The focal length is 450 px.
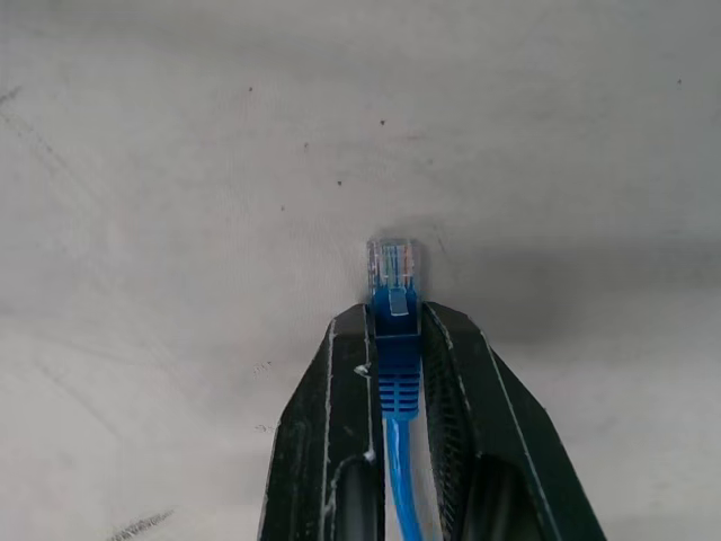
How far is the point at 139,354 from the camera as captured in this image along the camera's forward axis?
0.10 meters

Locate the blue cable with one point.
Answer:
[395, 378]

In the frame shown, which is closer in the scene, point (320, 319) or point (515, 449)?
point (515, 449)

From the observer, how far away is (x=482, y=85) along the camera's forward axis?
8.9 cm

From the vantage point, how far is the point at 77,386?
0.10m

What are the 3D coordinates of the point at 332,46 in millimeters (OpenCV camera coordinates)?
(-4, -44, 86)

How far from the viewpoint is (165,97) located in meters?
0.09

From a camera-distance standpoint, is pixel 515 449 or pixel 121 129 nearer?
pixel 515 449

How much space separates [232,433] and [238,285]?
1.53 inches

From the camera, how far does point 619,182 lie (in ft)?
0.32

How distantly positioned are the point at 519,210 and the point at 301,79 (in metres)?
0.05

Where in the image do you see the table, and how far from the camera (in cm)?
[170,170], 9.2 cm

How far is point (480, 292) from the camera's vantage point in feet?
0.33

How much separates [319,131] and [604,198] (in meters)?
0.06

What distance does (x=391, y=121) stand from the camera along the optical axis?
9.1 centimetres

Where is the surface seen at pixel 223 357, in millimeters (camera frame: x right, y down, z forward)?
(-31, 20, 104)

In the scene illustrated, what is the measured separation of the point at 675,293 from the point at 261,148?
102mm

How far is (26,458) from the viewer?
110mm
